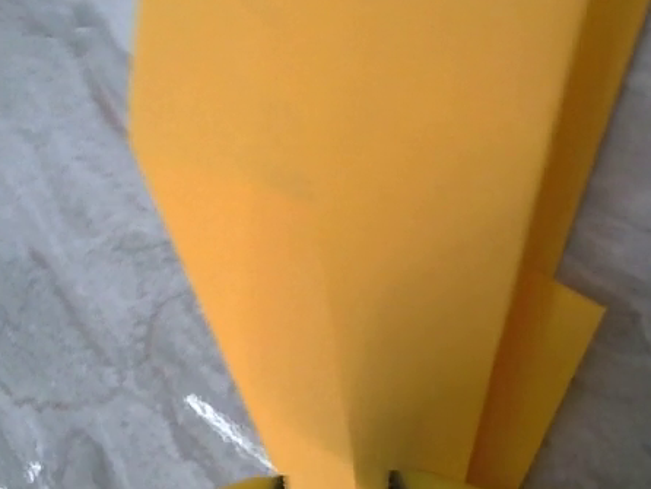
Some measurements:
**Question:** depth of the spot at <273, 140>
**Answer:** 104mm

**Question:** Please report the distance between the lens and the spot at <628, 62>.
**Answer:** 69mm

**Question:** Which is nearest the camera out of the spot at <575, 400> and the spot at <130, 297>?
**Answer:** The spot at <575, 400>

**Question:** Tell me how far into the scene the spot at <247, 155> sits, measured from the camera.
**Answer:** 109mm

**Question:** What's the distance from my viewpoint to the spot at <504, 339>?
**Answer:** 81mm

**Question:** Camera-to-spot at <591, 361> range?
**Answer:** 76mm

